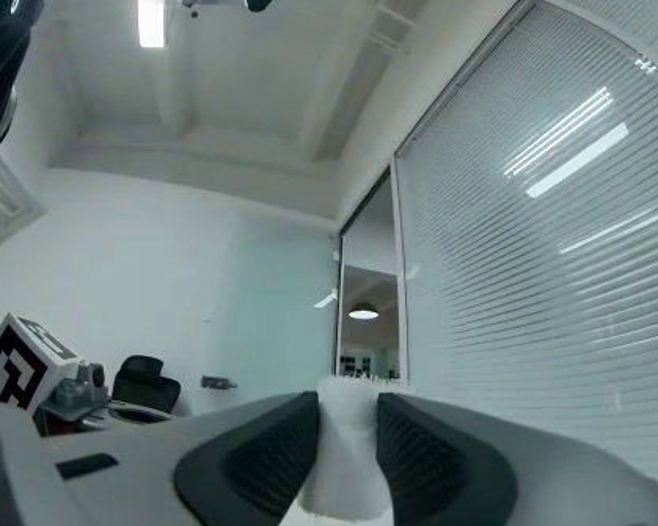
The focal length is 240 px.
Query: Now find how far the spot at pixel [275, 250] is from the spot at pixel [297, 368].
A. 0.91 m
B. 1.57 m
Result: A
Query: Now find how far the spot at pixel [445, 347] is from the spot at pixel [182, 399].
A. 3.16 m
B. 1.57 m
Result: B
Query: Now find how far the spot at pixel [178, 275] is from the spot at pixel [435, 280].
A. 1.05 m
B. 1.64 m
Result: B
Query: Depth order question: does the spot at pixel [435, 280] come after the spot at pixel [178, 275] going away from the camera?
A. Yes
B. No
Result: B
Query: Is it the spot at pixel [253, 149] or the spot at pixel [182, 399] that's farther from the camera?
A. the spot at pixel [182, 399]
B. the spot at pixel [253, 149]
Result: B
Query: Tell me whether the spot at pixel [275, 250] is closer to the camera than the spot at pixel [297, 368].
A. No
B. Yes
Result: A
